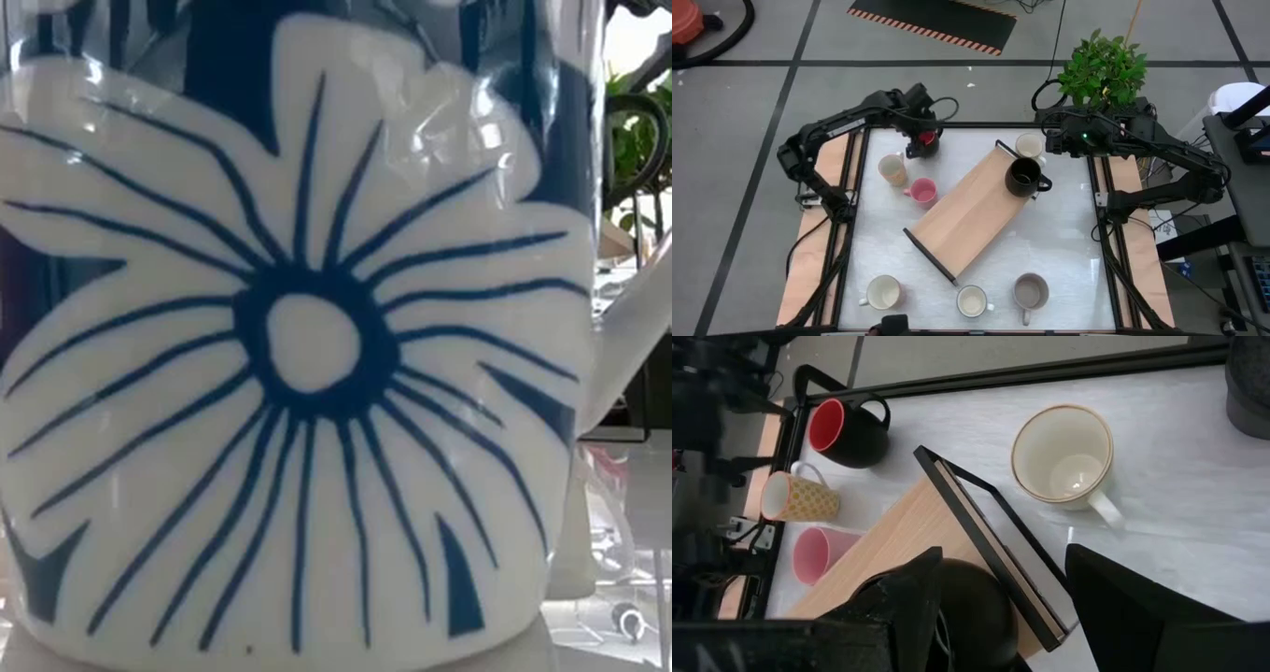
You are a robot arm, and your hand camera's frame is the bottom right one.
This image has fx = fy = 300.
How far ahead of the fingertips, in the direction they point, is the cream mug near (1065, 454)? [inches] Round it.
11
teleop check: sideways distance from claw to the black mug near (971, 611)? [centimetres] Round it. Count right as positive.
-1
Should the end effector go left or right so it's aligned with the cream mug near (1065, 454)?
right
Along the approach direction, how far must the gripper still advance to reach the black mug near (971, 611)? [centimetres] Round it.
4
